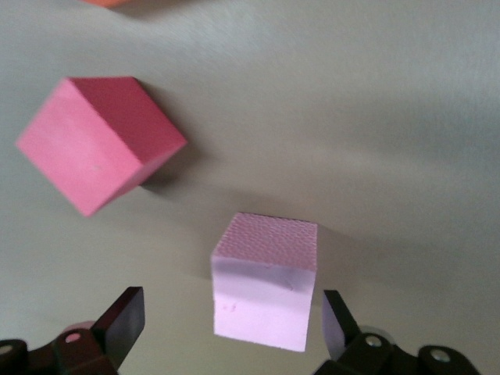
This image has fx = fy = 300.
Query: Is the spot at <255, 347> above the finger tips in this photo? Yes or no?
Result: no
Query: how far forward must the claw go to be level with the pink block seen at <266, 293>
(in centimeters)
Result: 1.4 cm
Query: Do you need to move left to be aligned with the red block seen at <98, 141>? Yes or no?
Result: yes
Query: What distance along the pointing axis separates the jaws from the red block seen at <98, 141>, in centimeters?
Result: 0.9 cm
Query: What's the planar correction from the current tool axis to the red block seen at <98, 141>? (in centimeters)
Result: 7.4 cm to the left, 8.9 cm up
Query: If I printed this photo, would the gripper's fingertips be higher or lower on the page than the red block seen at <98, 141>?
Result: lower
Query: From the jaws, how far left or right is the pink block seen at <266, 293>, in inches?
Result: 0.7 in to the right
